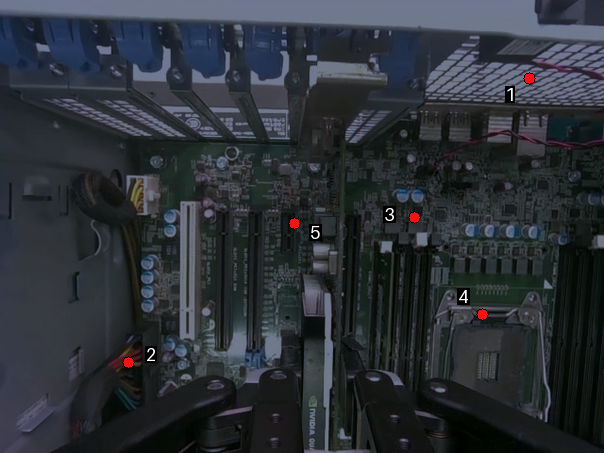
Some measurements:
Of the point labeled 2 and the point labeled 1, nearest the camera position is the point labeled 1.
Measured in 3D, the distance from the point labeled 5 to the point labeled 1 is six inches.
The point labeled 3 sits ten inches from the camera.
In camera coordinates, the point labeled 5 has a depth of nine inches.
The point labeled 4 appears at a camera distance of ten inches.
